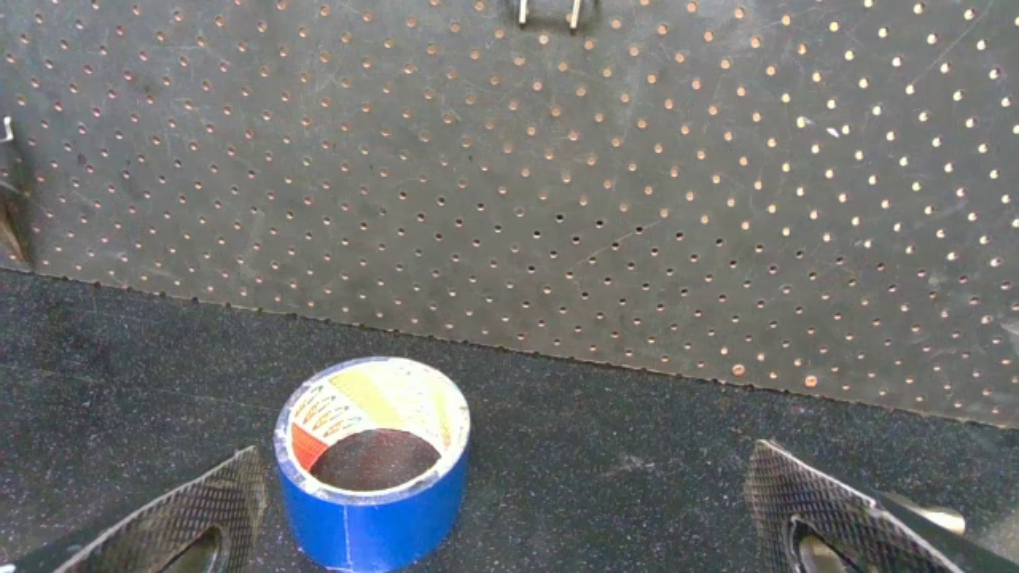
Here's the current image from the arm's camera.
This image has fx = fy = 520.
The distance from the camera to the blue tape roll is 216 mm.
